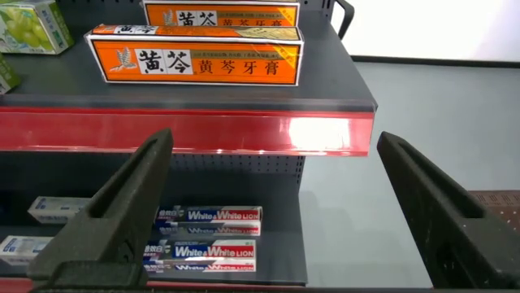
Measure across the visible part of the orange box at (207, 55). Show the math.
Real span ≈ 19.1 cm
Opposite edges: (93, 54), (301, 56)
Span in the image = √((301 − 93)² + (56 − 54)²) = 208 px
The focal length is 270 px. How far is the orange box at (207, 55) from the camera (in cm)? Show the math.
Depth = focal length × real span ÷ span in the image = 270 × 19.1 ÷ 208 = 24.8 cm
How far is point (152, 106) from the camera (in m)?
0.243
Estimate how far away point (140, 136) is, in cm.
25.4
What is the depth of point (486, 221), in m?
0.076
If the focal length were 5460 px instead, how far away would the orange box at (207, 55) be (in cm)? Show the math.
Depth = focal length × real span ÷ span in the image = 5460 × 19.1 ÷ 208 = 501.4 cm
